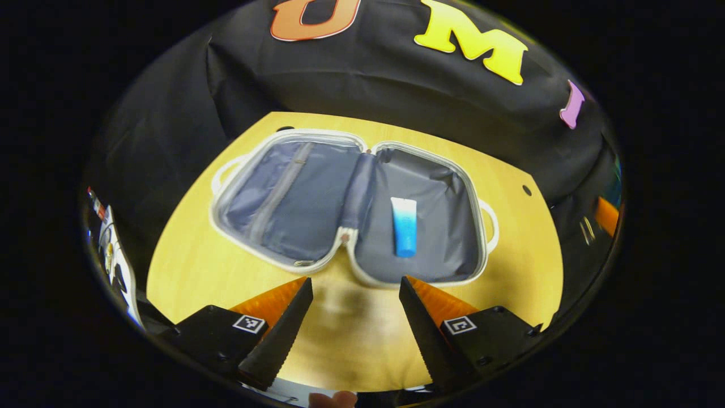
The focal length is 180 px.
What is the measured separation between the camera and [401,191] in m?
0.337

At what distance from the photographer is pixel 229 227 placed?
7.79 inches

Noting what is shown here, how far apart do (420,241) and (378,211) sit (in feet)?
0.299

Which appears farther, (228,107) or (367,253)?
(228,107)

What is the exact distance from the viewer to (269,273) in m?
0.220

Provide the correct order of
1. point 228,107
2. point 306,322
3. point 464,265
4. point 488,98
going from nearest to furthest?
point 306,322 < point 464,265 < point 488,98 < point 228,107

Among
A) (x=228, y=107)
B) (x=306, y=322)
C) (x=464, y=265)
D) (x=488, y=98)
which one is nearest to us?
(x=306, y=322)

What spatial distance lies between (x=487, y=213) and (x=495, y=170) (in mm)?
253

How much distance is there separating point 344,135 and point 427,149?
0.866 feet

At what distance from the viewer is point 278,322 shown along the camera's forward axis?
7.0 cm

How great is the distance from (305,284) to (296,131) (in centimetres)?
32.2

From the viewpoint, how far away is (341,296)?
21.8cm

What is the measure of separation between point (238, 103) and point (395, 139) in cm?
57.6

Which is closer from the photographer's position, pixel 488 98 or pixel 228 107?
pixel 488 98

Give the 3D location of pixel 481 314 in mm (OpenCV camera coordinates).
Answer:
(65, 67, 64)

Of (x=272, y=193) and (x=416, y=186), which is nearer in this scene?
(x=272, y=193)

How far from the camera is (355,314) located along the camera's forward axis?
20.4 centimetres

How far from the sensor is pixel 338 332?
0.184 meters

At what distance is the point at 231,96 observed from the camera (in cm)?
38.9

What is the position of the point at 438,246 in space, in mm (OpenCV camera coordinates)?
(128, 78, 274)

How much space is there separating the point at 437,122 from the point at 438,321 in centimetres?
57.2

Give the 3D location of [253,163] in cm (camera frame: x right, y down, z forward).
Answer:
(-19.2, -8.5, 26.9)

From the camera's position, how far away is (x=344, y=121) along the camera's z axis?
0.491 meters
